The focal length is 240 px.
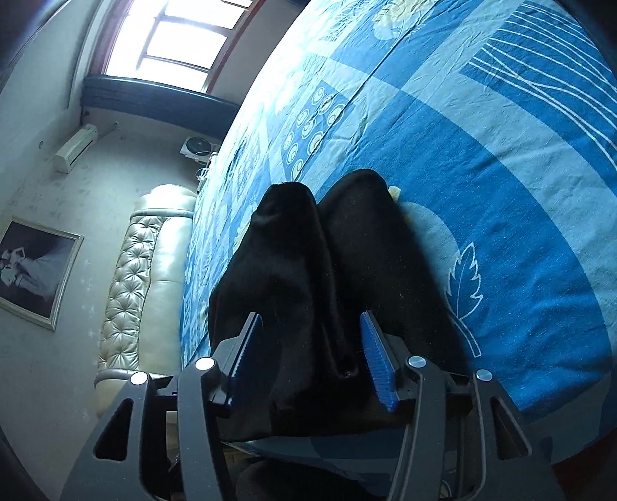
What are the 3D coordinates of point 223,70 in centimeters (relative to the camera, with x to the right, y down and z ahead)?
(-106.0, -223.7, 201.3)

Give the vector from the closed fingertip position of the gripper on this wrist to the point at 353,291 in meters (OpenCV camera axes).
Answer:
(0.022, -0.018, 0.003)

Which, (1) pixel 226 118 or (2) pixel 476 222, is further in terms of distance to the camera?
(1) pixel 226 118

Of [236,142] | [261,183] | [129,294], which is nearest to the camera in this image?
[261,183]

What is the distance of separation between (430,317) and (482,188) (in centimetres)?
7.5

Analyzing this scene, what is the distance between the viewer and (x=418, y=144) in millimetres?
138

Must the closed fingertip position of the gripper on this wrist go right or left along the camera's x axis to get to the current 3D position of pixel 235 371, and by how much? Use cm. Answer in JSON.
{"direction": "left", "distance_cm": 2.8}

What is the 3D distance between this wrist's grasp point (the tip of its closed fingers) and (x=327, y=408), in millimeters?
66

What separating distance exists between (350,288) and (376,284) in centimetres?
1.8

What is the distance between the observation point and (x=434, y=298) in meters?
0.11

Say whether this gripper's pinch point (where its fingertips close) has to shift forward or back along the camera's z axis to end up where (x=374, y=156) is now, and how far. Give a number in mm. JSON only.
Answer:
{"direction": "forward", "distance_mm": 47}

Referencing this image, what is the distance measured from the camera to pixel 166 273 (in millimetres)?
1315

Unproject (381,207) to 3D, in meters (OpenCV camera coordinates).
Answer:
(0.040, -0.029, 0.132)

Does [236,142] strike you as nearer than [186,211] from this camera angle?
Yes

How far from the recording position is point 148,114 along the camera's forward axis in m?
2.01

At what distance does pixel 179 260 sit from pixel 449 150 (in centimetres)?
161.7

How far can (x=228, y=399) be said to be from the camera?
0.204 ft

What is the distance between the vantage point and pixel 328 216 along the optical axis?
152 mm

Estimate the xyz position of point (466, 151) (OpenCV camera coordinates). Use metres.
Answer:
(0.091, -0.063, 0.107)

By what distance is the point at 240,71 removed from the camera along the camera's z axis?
6.793ft

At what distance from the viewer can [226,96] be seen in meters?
2.30

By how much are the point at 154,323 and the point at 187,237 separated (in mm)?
687

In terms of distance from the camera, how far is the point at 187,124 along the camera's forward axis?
233.1cm

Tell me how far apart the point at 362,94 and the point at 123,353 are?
148.2cm

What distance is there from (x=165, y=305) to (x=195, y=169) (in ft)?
5.92

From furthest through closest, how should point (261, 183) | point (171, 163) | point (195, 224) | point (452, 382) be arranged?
point (171, 163) > point (195, 224) > point (261, 183) > point (452, 382)

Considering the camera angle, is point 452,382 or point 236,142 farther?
point 236,142
